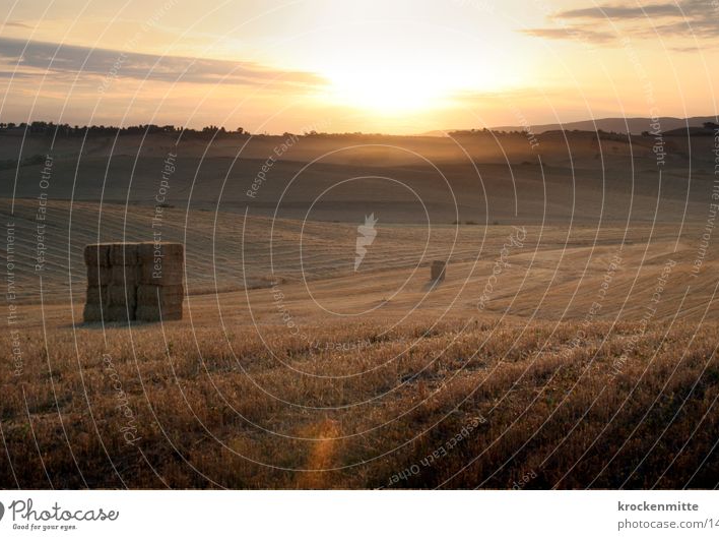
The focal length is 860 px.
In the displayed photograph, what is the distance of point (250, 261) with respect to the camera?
164 ft

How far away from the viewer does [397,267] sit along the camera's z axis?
153ft

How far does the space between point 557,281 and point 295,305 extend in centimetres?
1109

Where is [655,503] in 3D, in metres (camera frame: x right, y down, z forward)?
(3.21, 2.53, 9.33)

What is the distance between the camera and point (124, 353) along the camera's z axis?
15.5 meters

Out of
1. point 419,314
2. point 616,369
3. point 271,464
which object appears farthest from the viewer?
point 419,314

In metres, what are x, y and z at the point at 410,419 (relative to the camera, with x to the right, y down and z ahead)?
(0.62, 1.81, 10.48)

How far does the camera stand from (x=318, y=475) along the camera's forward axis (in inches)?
374

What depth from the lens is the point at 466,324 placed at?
18.5m

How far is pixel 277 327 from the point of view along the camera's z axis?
66.9ft

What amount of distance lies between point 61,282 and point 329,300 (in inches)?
580

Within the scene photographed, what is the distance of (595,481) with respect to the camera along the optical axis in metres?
9.27

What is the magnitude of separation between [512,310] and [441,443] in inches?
760

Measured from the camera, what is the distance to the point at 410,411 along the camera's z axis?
1065 cm

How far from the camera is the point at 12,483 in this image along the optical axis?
9.78 metres

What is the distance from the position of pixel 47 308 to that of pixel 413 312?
14362mm

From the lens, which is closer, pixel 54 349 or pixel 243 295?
pixel 54 349

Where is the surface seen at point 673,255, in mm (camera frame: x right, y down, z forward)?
(14044, -635, 38480)

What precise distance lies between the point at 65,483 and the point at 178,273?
18468mm

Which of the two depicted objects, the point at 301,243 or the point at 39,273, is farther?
the point at 301,243

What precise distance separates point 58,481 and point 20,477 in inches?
19.2

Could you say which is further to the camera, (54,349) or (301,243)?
(301,243)

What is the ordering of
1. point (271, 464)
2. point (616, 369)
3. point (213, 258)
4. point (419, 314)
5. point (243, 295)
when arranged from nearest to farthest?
point (271, 464) → point (616, 369) → point (419, 314) → point (243, 295) → point (213, 258)
